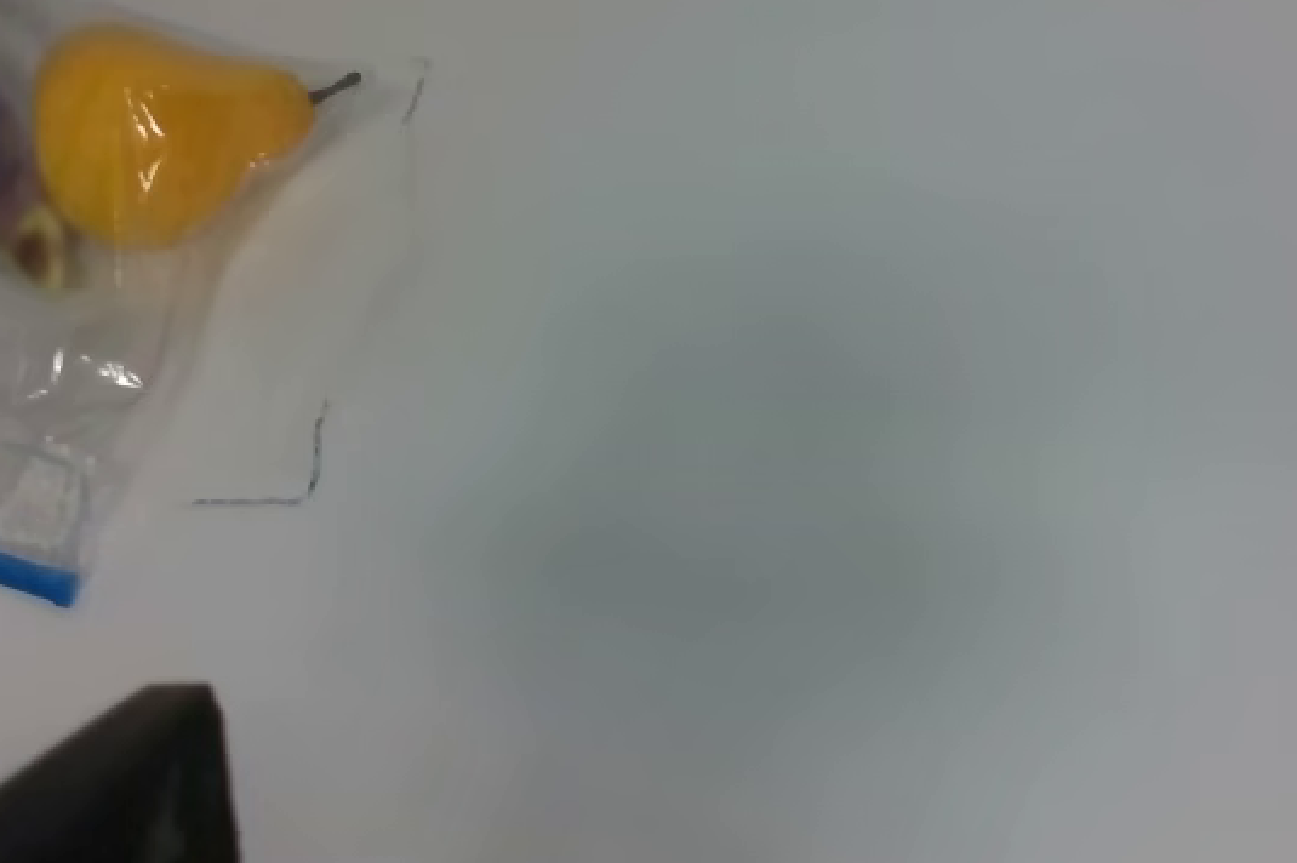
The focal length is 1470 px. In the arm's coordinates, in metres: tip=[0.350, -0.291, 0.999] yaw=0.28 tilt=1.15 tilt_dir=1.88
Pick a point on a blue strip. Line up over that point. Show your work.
Blue strip: pixel (52, 585)
Going straight down, the gripper lands: below the picture
Gap right in the picture ≈ -0.211 m
Gap up in the picture ≈ 0.208 m
Picture right, in the arm's axes = (cos(yaw), sin(yaw)) = (cos(0.28), sin(0.28)) = (0.961, 0.276)
Picture up, in the arm's axes = (-sin(yaw), cos(yaw)) = (-0.276, 0.961)
Move = gap right * picture right + gap up * picture up = -0.211 * (0.961, 0.276) + 0.208 * (-0.276, 0.961) = (-0.260, 0.142) m
New position = tip + move = (0.350, -0.291) + (-0.260, 0.142) = (0.090, -0.149) m
Length of the move = sqrt((-0.260)^2 + 0.142^2) = 0.296 m
Already lined up (within 0.02 m)? 0.296 >= 0.02, so no
